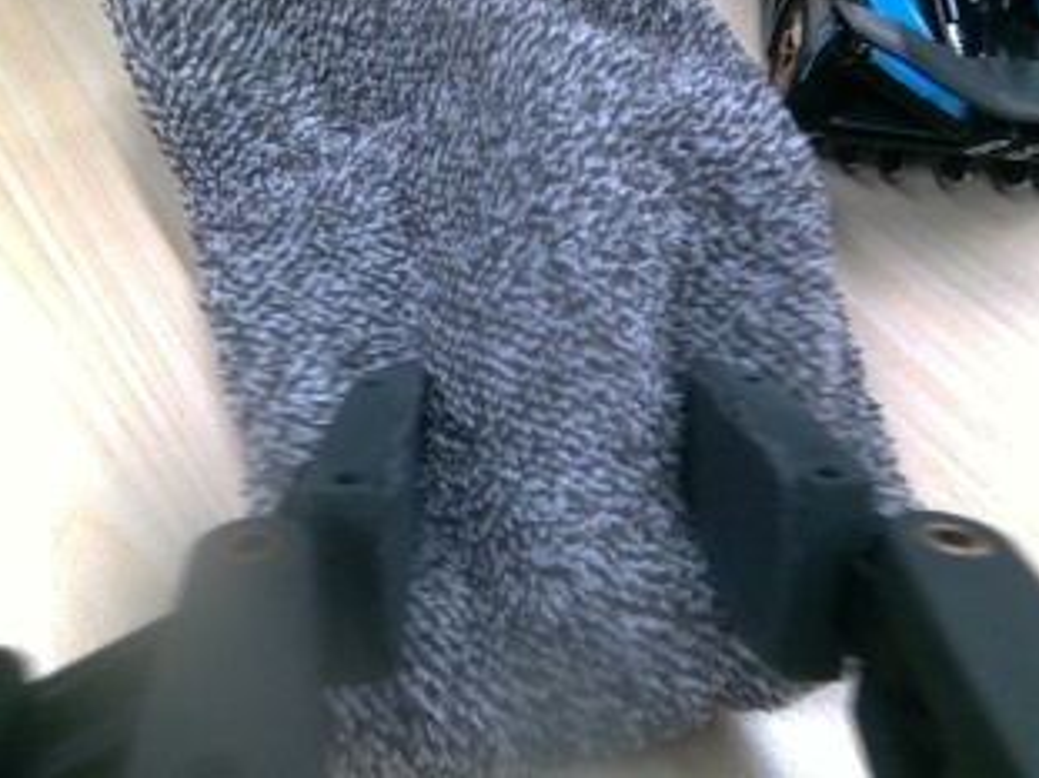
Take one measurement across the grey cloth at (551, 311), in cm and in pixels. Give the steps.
Actual size ≈ 8.8 cm
Edge pixels: (232, 402), (826, 233)
Size in the image = √((826 - 232)² + (402 - 233)²) = 618 px
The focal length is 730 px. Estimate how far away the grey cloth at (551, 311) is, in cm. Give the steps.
Depth = focal length × actual size / size in the image = 730 × 8.8 / 618 = 10.4 cm
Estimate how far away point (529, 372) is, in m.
0.097
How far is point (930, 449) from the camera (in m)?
0.118
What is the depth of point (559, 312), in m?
0.099
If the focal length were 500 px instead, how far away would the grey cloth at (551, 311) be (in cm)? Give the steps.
Depth = focal length × actual size / size in the image = 500 × 8.8 / 618 = 7.1 cm
